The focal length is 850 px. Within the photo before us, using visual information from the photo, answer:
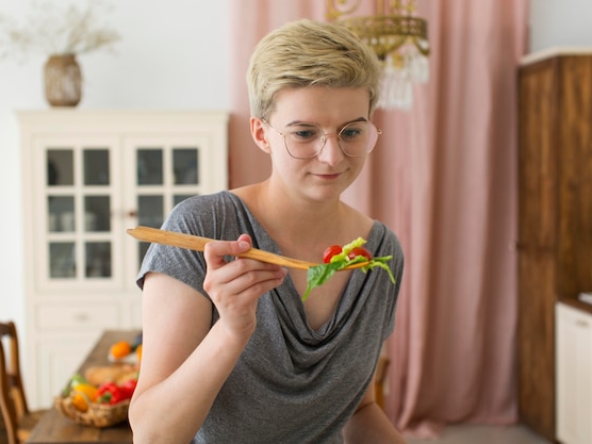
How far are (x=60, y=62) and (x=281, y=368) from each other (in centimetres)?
307

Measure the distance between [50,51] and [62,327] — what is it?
1.38 m

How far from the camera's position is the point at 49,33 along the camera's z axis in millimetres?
4270

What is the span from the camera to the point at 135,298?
4078 mm

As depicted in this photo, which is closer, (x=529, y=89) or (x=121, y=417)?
(x=121, y=417)

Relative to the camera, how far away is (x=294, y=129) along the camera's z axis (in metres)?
1.29

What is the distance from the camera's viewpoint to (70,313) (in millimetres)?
4047

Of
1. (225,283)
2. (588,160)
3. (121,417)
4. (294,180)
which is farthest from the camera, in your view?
(588,160)

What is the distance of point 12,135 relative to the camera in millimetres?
4340

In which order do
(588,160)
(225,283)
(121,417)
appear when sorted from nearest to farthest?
(225,283)
(121,417)
(588,160)

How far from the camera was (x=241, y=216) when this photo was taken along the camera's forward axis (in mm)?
1401

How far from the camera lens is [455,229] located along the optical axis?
14.9ft

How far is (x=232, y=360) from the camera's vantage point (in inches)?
46.0

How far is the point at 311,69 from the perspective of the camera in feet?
4.15

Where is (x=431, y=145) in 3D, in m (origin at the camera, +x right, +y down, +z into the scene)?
(0.70, -0.39, 4.36)

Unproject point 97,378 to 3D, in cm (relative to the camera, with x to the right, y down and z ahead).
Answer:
(-61, 48, 263)

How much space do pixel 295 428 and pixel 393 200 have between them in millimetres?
3148

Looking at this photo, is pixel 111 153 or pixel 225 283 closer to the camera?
pixel 225 283

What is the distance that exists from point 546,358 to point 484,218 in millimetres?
790

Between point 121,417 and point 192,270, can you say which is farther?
point 121,417

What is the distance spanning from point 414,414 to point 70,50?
8.49 ft

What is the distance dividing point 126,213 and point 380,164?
1351 mm

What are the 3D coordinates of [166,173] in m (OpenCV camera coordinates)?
(-0.62, -0.23, 4.07)
